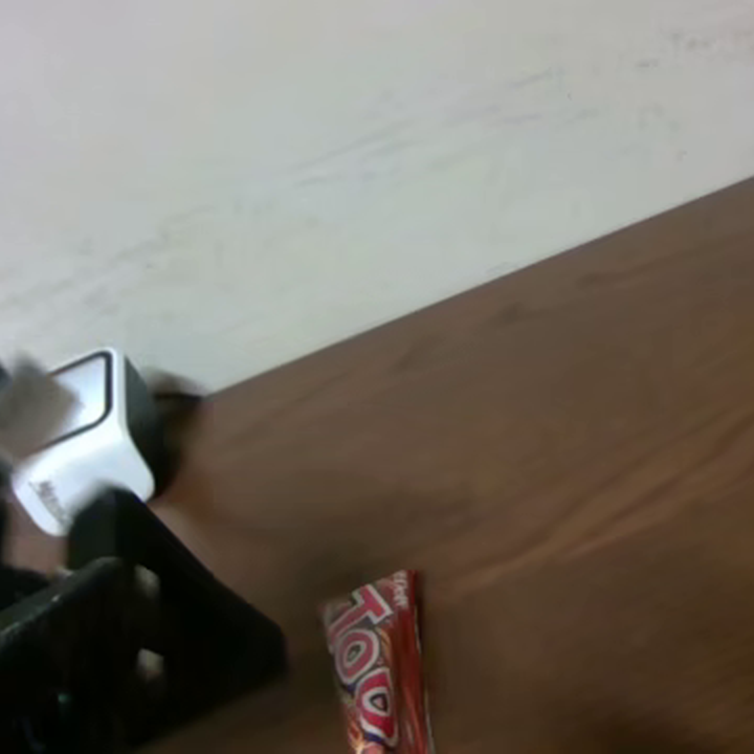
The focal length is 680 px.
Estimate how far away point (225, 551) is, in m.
0.41
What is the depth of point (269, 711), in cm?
29.9
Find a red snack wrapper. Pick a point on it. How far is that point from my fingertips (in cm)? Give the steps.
Where the fingertips would meet: at (474, 623), depth ≈ 9.5 cm
Red snack wrapper: at (371, 631), depth ≈ 29.1 cm
Forward = object depth - fingertip depth = 29.1 - 9.5 = 19.6 cm
Right of the fingertips ≈ -4.4 cm
Down from the fingertips ≈ 7.6 cm
Straight-line distance = √(forward² + right² + down²) = √(19.6² + (-4.4)² + 7.6²) = 21.5 cm
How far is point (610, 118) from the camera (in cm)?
56.1
